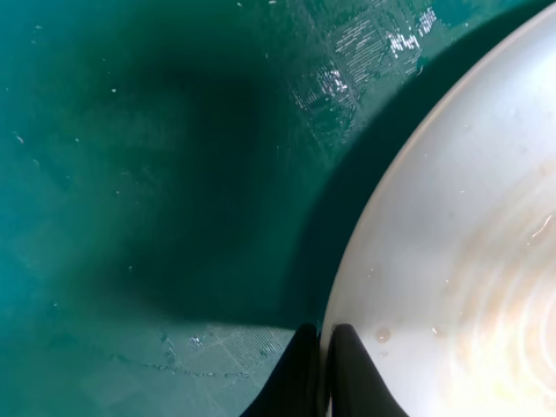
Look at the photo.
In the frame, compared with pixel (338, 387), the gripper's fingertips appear higher.
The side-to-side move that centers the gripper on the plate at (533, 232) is 5.7 centimeters right.
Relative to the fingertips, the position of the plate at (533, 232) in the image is higher.
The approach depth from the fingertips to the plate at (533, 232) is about 1.8 centimeters.
